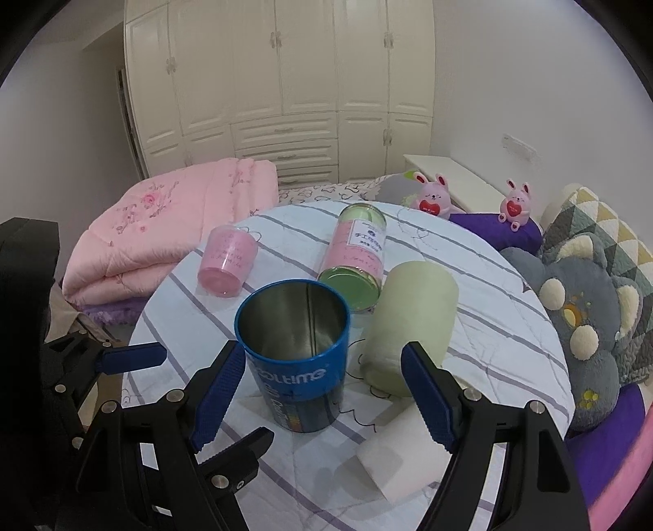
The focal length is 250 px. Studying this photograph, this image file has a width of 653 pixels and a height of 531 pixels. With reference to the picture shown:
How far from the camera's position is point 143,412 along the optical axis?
62 mm

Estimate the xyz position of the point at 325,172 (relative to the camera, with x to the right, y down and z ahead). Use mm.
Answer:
(26, -857, 1887)

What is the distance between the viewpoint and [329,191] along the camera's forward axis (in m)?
1.480

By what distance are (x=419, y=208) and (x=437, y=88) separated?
1625 mm

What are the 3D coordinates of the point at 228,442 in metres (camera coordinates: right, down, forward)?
(-0.079, 0.138, 0.172)

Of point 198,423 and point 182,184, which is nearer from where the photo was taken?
point 198,423

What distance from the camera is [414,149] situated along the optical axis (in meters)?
1.791

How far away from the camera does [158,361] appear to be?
0.151 m

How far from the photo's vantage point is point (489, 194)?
3.584 feet

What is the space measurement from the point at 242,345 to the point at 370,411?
5.27 inches

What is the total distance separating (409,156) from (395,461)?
1.777 m

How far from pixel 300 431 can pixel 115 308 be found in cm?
103.4

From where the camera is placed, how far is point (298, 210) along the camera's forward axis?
0.439m

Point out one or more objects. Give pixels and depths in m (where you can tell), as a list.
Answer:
- pink cup (227,262): 0.272 m
- pale green cup (412,323): 0.185 m
- blue cup (296,360)
- white paper cup (402,462): 0.118 m
- striped bench (482,327): 0.244 m
- pink-labelled jar (359,257): 0.246 m

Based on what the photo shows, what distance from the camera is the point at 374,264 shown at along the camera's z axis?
249 mm

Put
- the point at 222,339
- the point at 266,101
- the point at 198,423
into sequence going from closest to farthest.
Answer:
the point at 198,423 → the point at 222,339 → the point at 266,101

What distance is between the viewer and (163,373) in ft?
0.712
